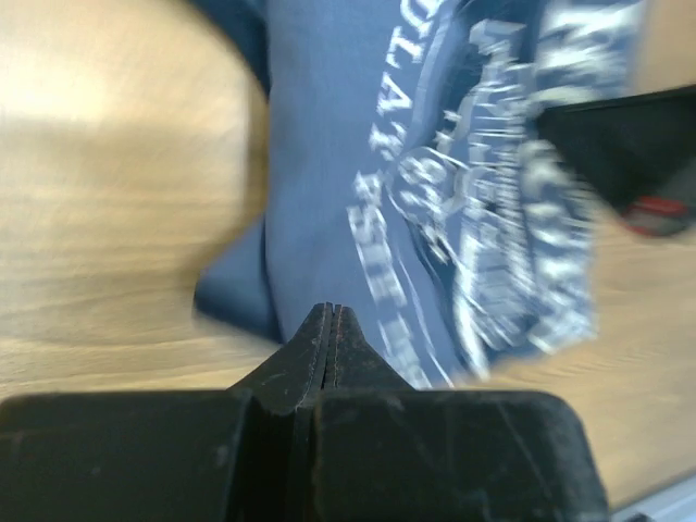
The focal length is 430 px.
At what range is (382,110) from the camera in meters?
0.22

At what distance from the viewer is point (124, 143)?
0.17 m

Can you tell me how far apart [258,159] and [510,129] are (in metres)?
0.15

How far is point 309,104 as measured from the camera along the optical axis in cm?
19.8

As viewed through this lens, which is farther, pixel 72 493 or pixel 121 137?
pixel 121 137

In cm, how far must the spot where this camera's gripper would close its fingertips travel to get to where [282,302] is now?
6.8

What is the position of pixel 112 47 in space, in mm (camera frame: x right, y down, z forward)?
(-92, -85, 163)

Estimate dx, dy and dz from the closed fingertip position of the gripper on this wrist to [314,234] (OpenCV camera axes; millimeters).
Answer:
(-12, -33, 63)

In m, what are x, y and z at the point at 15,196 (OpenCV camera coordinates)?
(-0.128, -0.027, 0.160)

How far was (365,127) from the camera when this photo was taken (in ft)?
0.70

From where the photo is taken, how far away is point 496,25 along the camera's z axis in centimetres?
23.3

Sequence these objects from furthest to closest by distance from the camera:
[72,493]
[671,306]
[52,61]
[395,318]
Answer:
[671,306] > [395,318] > [52,61] > [72,493]

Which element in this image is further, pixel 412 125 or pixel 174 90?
pixel 412 125

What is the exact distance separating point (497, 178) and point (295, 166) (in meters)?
0.13

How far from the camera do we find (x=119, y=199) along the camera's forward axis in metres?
0.18

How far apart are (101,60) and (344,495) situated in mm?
190

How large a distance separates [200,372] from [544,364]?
10.48 inches

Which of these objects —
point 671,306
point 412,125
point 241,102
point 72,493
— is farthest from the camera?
point 671,306

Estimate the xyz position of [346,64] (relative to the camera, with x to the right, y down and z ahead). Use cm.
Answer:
(-0.2, -9.7, 20.2)

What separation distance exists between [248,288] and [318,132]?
82 millimetres

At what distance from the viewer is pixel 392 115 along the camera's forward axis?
22.0cm

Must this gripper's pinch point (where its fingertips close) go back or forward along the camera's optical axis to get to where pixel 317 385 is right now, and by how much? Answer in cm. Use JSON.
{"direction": "back", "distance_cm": 7.0}

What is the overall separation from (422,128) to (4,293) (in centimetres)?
20.5

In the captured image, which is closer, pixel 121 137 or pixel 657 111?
pixel 121 137

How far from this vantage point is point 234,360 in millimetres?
217

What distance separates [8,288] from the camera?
0.545ft

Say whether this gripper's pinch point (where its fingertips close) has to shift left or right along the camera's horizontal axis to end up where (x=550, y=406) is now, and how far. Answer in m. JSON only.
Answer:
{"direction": "right", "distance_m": 0.021}
